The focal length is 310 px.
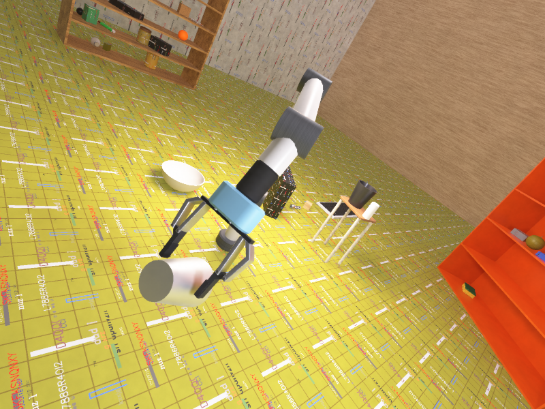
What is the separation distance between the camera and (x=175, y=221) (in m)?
0.497

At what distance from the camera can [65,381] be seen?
1.532 feet

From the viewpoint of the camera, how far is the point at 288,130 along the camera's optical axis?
45.5cm

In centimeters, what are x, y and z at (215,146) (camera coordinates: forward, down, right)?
(160.3, -30.5, -29.7)

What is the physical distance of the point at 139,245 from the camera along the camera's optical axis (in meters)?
0.770

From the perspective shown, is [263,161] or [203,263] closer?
[263,161]

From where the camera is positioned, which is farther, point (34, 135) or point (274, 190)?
point (274, 190)

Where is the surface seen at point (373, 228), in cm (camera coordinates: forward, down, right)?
(178.0, 13.7, 58.8)

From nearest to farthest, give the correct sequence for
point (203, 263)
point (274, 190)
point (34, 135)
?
1. point (203, 263)
2. point (34, 135)
3. point (274, 190)

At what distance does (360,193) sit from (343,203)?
28.55 inches

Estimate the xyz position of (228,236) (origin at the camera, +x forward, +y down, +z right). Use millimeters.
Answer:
(916, 97, -131)

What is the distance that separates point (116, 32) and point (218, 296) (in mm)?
1975

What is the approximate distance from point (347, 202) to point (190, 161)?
2.219 ft

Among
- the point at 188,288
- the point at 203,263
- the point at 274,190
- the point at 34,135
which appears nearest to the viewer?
the point at 188,288

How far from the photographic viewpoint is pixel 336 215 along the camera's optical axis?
1.603 metres

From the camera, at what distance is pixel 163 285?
1.418ft

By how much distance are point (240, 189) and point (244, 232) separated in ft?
0.217

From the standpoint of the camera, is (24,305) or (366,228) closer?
(24,305)

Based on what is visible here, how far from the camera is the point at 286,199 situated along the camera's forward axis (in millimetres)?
1212

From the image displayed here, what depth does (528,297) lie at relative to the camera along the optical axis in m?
1.430

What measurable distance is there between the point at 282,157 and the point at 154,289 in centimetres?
26.4

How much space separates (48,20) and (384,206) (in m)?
2.606

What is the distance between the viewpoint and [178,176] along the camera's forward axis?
3.699ft
